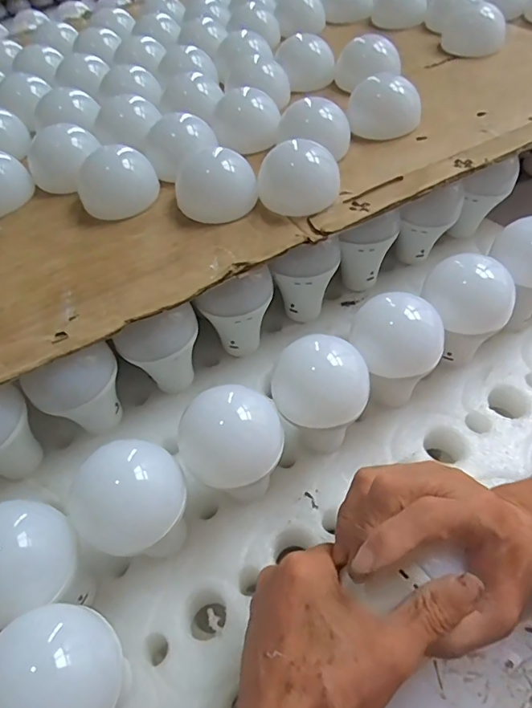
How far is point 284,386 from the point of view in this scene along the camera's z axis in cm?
32.9

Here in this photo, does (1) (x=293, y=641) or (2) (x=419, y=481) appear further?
(2) (x=419, y=481)

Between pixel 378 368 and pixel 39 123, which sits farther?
pixel 39 123

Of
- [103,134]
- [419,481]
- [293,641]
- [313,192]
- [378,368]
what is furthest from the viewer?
[103,134]

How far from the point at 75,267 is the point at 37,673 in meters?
0.259

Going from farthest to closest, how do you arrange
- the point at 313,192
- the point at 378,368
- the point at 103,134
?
the point at 103,134, the point at 313,192, the point at 378,368

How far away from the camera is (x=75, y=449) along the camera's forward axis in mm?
414

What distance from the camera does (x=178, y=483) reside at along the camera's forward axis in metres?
0.303

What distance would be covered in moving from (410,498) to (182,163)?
0.315m

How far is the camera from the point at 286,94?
0.513m

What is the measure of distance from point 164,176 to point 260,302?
0.460 feet

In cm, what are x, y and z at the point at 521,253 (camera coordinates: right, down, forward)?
(20.5, -8.1, 40.0)

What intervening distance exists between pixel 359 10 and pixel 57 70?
1.251ft

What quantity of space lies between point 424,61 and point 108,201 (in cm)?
39.6

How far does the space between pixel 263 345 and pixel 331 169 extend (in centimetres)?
16.6

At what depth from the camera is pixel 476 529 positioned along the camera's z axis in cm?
25.1

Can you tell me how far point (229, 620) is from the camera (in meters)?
0.319

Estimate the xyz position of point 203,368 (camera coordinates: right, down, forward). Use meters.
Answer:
(-0.057, 0.013, 0.456)

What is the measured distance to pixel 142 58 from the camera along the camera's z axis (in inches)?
21.67

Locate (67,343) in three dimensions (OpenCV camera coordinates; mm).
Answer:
(-134, -7, 337)

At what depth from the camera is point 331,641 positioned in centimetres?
23.1

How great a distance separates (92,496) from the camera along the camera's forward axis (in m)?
0.286
